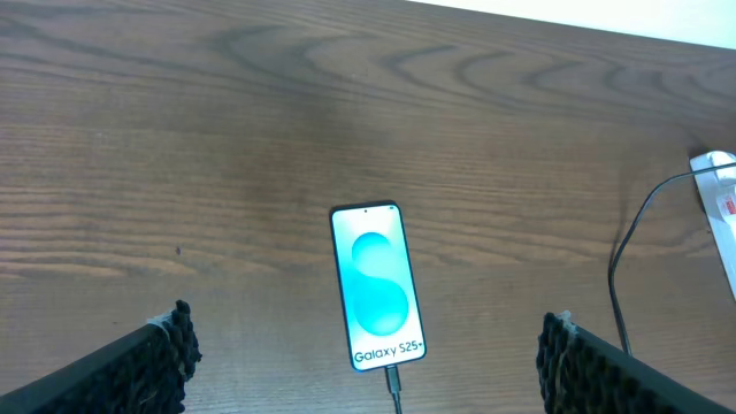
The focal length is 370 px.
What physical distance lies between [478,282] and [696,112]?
0.471 meters

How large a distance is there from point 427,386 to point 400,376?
0.094 ft

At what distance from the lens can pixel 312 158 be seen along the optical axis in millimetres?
399

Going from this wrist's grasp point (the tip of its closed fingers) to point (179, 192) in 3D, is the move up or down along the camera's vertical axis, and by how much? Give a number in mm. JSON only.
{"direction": "up", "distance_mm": 48}

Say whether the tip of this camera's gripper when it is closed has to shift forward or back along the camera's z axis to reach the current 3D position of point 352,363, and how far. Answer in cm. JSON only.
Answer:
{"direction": "forward", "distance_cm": 25.3}

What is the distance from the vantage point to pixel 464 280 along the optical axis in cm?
40.1

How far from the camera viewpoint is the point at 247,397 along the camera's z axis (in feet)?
1.063

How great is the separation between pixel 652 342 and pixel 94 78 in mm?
674

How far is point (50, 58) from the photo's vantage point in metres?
0.365

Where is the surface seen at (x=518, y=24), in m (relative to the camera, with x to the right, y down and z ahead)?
(0.208, -0.259, 0.526)

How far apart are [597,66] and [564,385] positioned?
0.588 meters

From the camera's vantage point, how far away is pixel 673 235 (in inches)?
19.13

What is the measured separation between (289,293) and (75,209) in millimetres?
206

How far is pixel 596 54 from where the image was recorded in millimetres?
548

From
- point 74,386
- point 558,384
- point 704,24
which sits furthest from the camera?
point 704,24

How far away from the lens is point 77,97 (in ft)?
1.184

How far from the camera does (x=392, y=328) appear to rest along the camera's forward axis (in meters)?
0.361

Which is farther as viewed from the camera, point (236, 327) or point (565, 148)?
point (565, 148)

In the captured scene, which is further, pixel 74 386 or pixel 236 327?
pixel 236 327

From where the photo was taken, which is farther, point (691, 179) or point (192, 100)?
point (691, 179)

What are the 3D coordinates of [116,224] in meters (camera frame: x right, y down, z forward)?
(-0.232, 0.016, 0.338)

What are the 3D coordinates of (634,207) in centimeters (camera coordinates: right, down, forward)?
(34.3, 0.1, 48.4)

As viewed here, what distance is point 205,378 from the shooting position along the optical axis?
320mm

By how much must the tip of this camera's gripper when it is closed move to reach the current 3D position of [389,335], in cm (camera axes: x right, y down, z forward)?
(1.8, 8.9, 26.3)

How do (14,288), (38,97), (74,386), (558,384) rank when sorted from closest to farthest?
(74,386) → (558,384) → (14,288) → (38,97)

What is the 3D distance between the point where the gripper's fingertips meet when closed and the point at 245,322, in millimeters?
279

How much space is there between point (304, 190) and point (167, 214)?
0.131 metres
